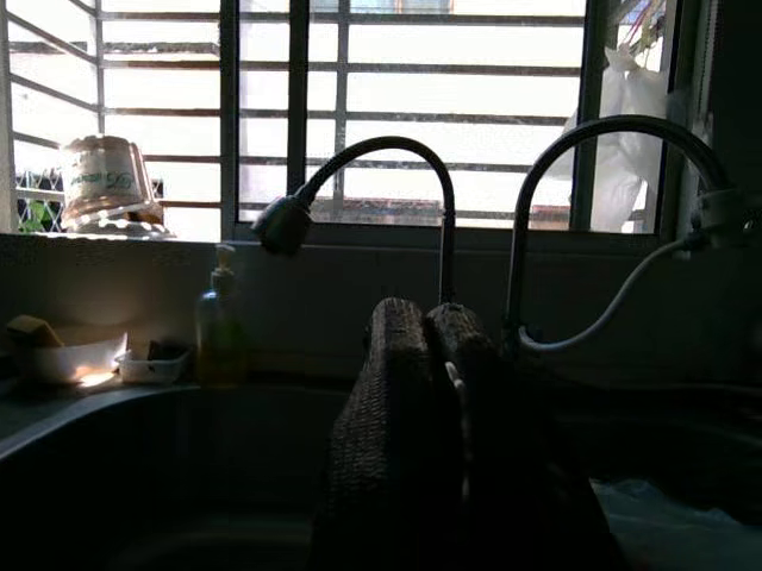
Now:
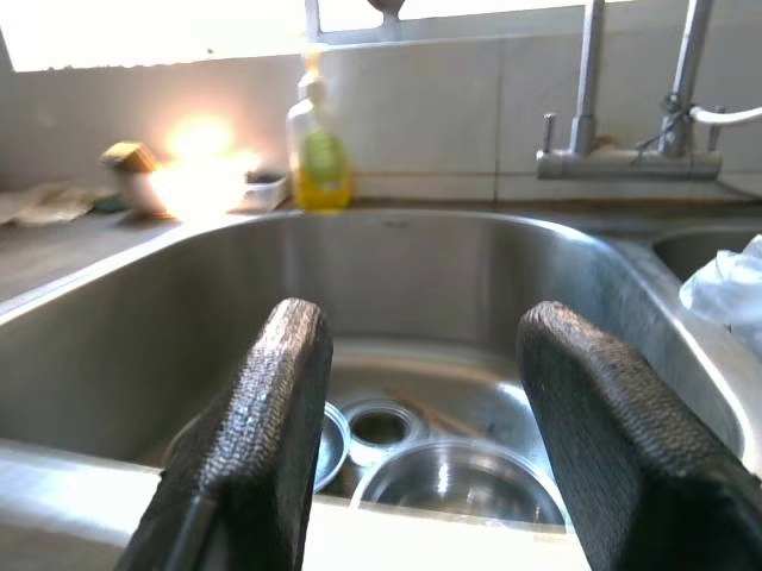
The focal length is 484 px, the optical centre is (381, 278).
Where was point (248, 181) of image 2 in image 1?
[150, 357]
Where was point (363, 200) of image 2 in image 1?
[259, 374]
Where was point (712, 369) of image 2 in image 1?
out of view
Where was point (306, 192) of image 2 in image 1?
[206, 368]
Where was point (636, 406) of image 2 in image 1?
out of view
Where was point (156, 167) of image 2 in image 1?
[59, 341]
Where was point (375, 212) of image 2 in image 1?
[269, 388]
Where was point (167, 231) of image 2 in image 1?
[62, 409]
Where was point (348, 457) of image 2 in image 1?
out of view
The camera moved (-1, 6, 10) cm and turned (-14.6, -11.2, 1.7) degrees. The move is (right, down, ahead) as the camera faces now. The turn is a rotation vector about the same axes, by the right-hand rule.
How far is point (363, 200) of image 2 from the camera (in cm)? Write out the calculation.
Same point in image 1: (259, 374)
Lens distortion: small
Corrected for the turn = (259, 374) rotated by (14.6, 11.2, -1.7) degrees = (359, 250)
Disparity in y = 250 − 200 = 50 px
Pixels from centre = 250 − 278 = -28 px
Depth = (focal length × move down − pixels from centre × move ahead) ÷ disparity = (484 × 6 − (-28) × 10) ÷ 50 = (2904 − (-280)) ÷ 50 = 3184 ÷ 50 = 63.7 cm
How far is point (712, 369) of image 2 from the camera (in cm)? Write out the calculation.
Same point in image 1: out of view, so can't triangulate
Depth ≈ 24.0 cm
